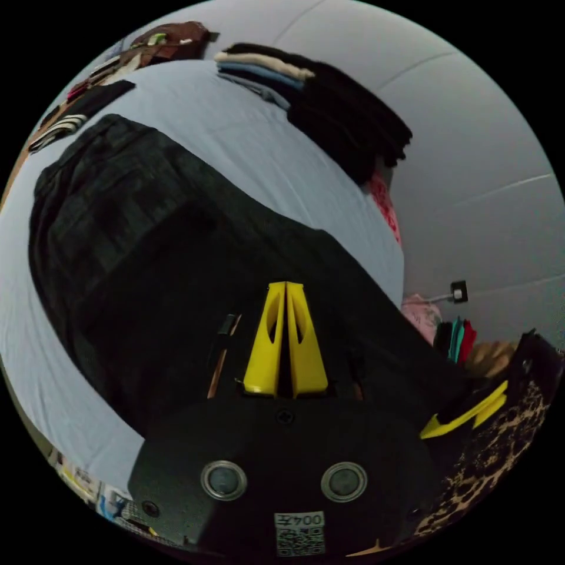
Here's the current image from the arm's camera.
Input: depth from camera for the point at 179,205
In centimetres, please. No need to be exact.
Output: 11cm
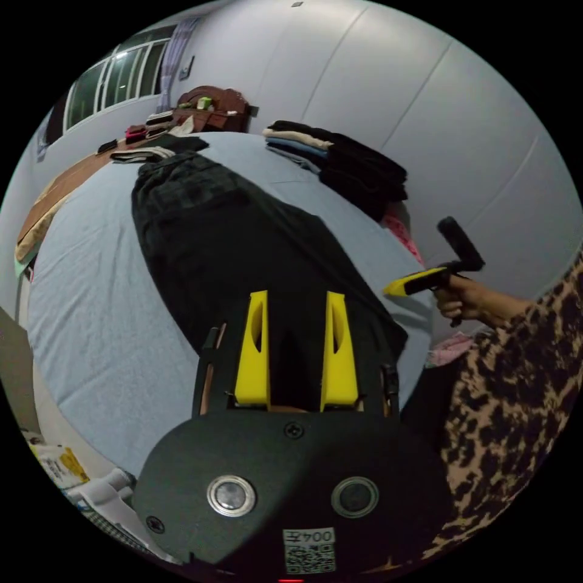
Input: depth from camera for the point at 372,253
In centimetres, please. No need to be exact.
Output: 41cm
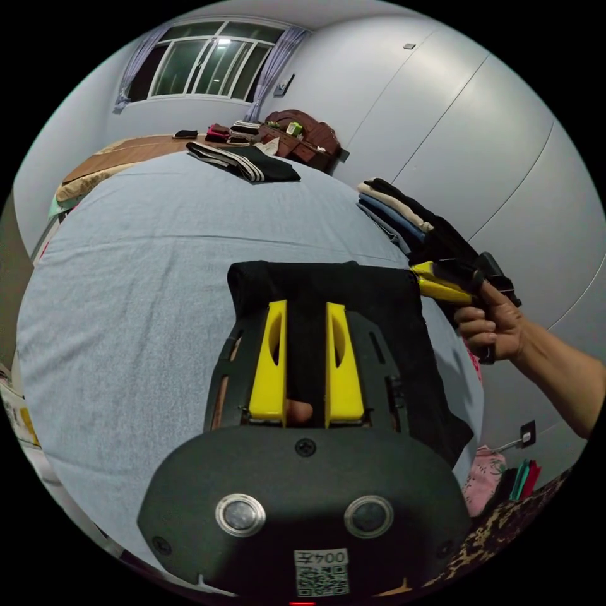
Input: depth from camera for the point at 318,238
In centimetres, please. No need to be exact.
Output: 35cm
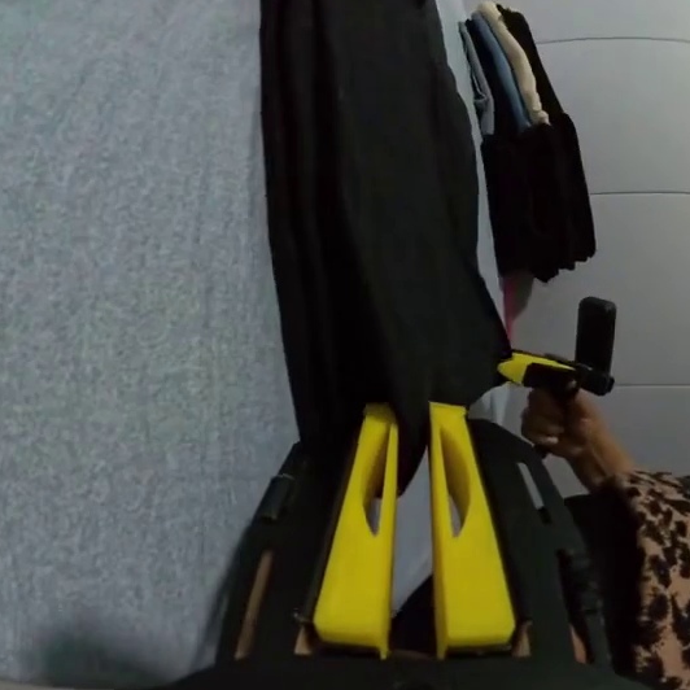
Input: depth from camera for the point at 553,314
In centimetres, please. No need to be exact.
Output: 93cm
